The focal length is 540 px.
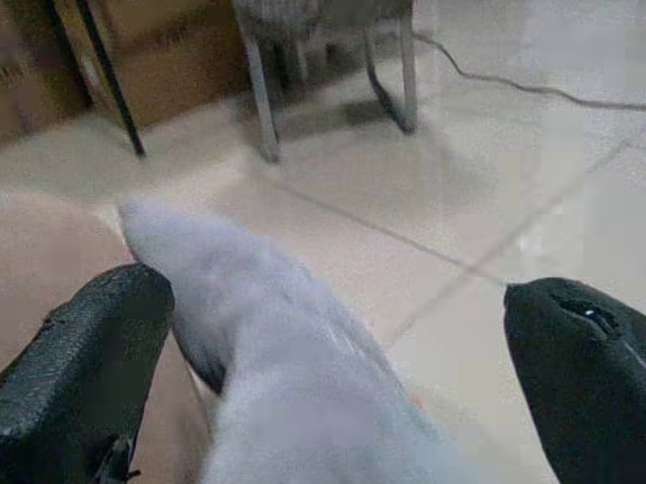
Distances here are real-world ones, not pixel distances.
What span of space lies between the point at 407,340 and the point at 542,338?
0.742 metres

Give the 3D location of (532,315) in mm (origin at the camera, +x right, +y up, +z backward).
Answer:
(36, -13, -93)

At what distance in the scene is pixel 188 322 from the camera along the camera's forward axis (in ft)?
1.309

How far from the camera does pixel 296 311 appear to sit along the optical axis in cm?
37.3

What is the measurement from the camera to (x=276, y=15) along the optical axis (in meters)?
1.141

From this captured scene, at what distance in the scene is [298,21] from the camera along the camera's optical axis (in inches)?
45.45

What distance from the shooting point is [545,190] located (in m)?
1.074

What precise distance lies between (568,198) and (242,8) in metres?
0.766

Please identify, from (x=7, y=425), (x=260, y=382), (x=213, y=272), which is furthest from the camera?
(x=213, y=272)

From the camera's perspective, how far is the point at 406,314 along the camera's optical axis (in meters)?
0.857

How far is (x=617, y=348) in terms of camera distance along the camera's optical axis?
7.4 cm

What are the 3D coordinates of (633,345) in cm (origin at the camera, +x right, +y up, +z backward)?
(4.1, -1.4, -7.3)

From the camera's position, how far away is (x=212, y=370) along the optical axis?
37.1cm

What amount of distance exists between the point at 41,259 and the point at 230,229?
0.157 meters

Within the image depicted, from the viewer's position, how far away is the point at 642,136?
3.879 ft

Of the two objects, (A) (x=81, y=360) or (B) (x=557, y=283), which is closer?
(A) (x=81, y=360)

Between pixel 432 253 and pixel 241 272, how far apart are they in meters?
0.610

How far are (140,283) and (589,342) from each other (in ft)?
0.233

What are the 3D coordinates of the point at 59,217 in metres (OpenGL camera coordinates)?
(-0.244, 0.022, -0.483)

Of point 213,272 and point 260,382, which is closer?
point 260,382

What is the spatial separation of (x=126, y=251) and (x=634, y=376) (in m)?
0.440

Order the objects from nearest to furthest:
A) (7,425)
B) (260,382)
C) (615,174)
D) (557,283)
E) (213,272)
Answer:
1. (7,425)
2. (557,283)
3. (260,382)
4. (213,272)
5. (615,174)

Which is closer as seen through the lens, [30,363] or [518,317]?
[30,363]
